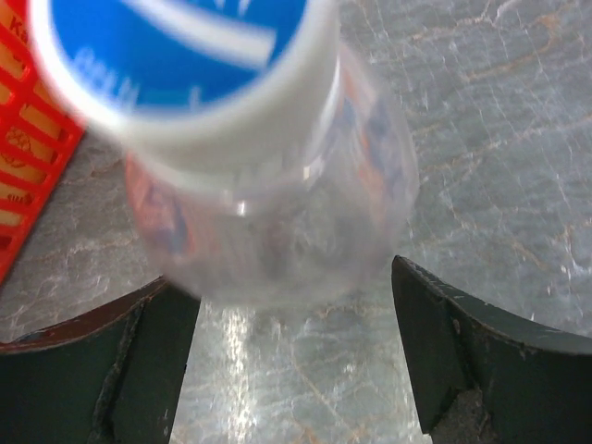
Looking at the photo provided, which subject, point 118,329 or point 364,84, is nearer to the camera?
point 118,329

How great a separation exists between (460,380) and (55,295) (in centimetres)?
24.1

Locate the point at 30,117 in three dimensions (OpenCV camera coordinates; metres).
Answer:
(-0.145, -0.056, 0.191)

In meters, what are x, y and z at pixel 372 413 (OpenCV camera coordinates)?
(0.041, 0.110, 0.208)

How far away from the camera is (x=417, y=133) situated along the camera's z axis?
0.232m

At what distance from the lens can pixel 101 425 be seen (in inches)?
2.89

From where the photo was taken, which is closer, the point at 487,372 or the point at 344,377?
the point at 487,372

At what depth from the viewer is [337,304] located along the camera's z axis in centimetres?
21.8

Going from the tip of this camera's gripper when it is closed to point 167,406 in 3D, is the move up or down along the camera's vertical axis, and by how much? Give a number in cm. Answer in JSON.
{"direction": "down", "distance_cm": 3.7}

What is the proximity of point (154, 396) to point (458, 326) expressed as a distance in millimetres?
84

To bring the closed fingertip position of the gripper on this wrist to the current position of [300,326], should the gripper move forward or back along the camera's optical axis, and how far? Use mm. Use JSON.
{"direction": "forward", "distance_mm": 69}

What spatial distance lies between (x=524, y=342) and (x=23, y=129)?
0.772 ft

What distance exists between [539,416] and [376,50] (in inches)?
9.25

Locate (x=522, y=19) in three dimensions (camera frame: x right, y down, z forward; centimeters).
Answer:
(14.8, -13.6, 24.1)

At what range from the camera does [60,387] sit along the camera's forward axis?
0.198ft

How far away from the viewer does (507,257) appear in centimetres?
21.7

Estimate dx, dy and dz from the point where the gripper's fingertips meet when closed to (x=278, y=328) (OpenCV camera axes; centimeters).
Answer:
(-1.2, 4.4, 6.9)

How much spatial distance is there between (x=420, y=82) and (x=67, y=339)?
23.7 centimetres

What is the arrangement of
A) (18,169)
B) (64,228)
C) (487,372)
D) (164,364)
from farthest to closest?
(64,228) → (18,169) → (164,364) → (487,372)

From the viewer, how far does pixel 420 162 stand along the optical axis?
0.229 metres

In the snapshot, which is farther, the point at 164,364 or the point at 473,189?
the point at 473,189

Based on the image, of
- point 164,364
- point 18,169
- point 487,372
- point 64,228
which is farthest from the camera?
point 64,228

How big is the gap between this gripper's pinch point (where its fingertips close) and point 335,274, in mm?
76

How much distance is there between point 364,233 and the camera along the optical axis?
0.221m

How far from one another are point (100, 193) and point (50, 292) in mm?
70

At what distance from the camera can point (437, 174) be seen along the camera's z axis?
0.746ft

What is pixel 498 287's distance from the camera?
0.706 ft
